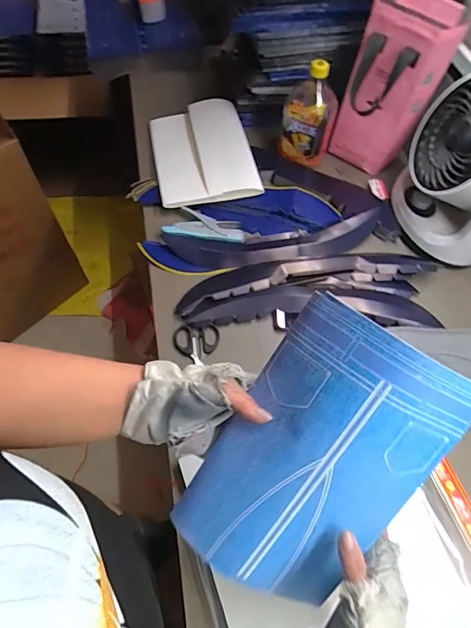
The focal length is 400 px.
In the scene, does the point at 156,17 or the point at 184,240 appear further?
the point at 156,17

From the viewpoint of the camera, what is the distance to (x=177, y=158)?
3.410 feet

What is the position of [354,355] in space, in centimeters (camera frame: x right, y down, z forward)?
(10.2, 3.5, 34.1)

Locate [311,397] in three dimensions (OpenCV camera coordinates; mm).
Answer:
(68, 75, 356)

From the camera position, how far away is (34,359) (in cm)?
34.9

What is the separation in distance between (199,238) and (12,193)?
0.67m

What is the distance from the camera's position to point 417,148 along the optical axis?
0.74m

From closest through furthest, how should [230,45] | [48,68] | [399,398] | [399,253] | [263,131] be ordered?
[399,398], [399,253], [230,45], [263,131], [48,68]

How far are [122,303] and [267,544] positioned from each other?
1.35 metres

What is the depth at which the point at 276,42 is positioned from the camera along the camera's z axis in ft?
2.54

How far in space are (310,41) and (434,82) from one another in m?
0.25

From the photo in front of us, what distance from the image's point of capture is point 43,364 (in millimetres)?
349

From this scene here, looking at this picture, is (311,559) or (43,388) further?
(311,559)

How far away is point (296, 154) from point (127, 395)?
27.08 inches

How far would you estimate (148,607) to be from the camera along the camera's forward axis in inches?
12.27

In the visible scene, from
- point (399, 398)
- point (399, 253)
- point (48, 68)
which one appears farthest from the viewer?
point (48, 68)

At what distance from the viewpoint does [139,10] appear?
3.666 feet

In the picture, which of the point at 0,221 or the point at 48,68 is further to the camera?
the point at 48,68

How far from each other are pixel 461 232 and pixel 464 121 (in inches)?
7.05

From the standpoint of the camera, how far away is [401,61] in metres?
0.66

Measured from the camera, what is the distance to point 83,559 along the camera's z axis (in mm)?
196

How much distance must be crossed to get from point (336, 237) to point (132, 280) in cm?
102.7

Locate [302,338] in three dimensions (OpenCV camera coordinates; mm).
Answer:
(61, 23, 361)
